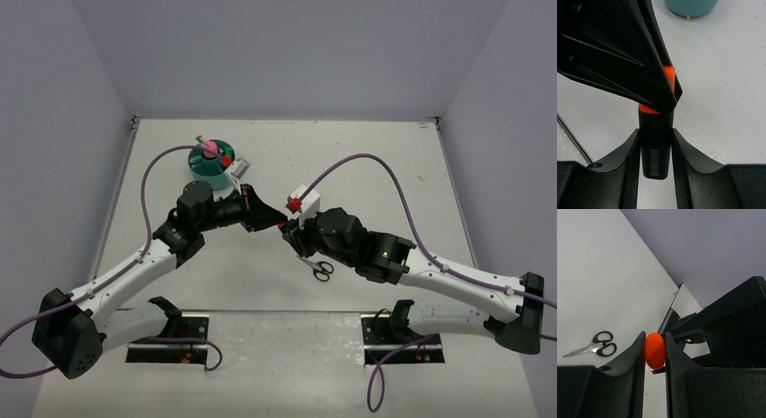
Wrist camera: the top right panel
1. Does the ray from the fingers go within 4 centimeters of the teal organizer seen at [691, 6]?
no
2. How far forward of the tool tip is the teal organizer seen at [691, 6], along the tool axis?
It's 35.3 centimeters.
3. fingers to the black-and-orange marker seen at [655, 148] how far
2.0 centimeters.
